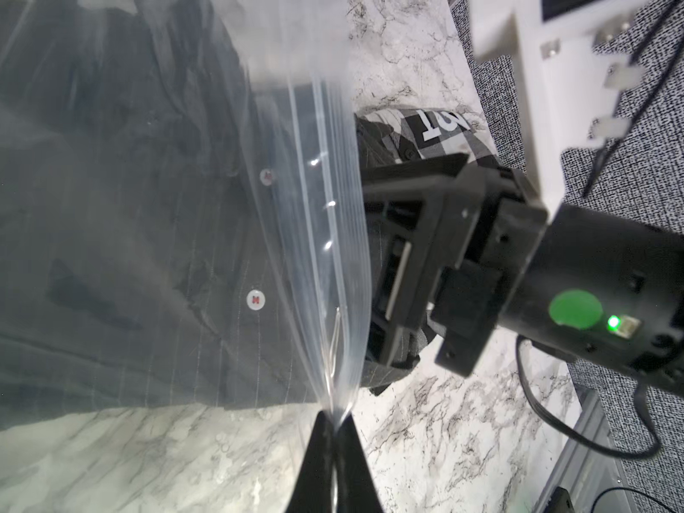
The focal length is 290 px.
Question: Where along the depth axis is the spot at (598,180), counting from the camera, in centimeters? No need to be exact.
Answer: approx. 45 centimetres

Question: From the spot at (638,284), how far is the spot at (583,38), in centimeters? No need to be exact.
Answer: approx. 8 centimetres

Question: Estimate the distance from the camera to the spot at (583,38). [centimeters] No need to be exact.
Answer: approx. 9 centimetres

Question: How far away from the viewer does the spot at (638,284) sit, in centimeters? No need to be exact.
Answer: approx. 10 centimetres

